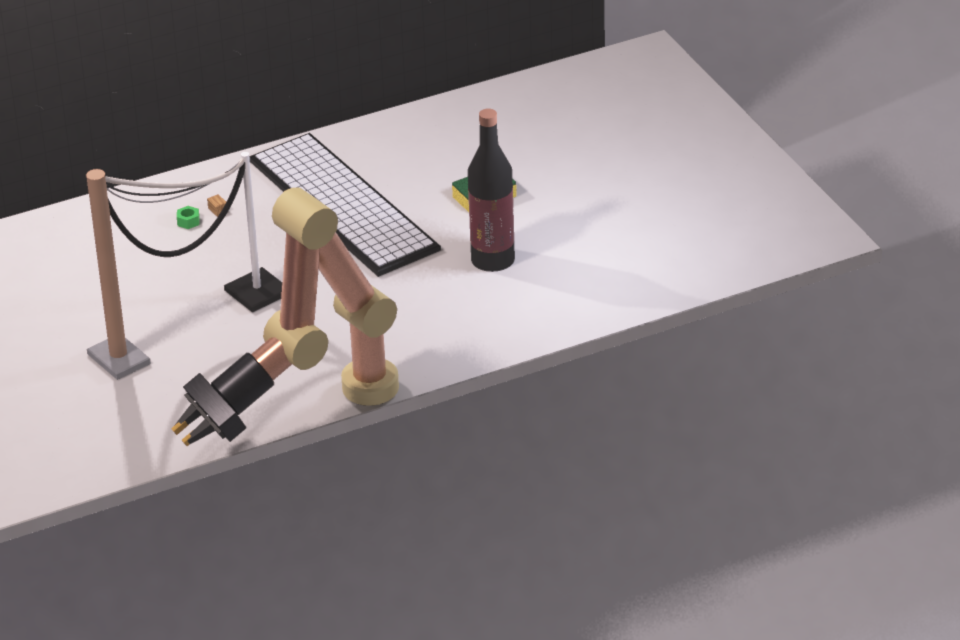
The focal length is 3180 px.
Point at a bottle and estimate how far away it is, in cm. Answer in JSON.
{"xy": [491, 200], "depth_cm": 536.5}
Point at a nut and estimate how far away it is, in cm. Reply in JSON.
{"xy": [188, 217], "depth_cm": 557.6}
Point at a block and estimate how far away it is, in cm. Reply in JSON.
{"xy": [216, 204], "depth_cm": 559.9}
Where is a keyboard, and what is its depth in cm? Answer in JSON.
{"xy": [352, 201], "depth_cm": 560.8}
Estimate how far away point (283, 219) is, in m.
4.902
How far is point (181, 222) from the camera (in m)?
5.580
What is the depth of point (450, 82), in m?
6.253
